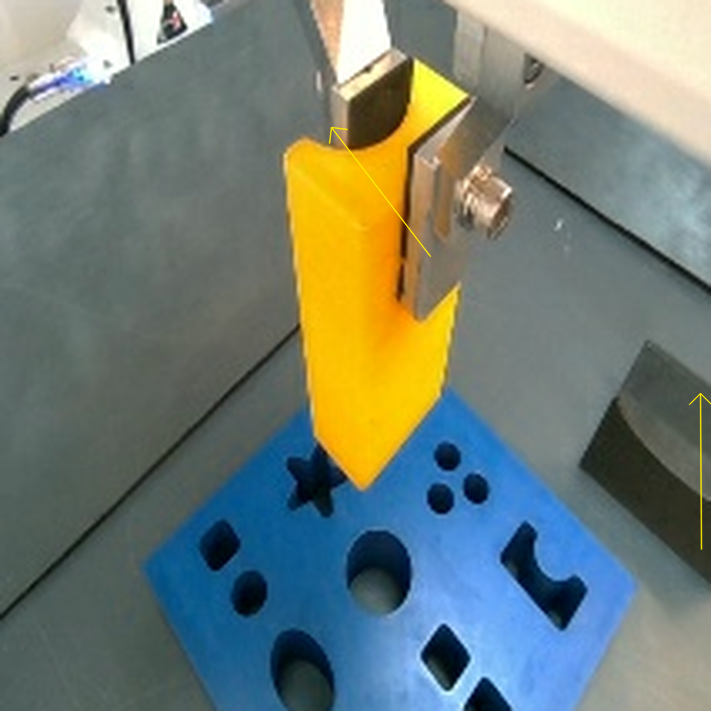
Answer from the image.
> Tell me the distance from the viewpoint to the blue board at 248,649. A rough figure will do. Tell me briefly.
The blue board at 248,649 sits about 12 inches away.
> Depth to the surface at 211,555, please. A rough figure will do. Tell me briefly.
Roughly 14 inches.
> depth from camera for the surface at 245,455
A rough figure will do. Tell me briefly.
I'd say 17 inches.
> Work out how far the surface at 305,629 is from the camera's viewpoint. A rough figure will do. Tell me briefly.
Somewhere near 13 inches.
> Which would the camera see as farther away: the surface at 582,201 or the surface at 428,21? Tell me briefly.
My answer is the surface at 582,201.
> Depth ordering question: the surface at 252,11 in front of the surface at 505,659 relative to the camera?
no
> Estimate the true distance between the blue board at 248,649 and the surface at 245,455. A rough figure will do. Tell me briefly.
I get 6 inches.
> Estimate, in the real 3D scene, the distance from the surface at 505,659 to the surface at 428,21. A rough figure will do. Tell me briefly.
I get 16 inches.
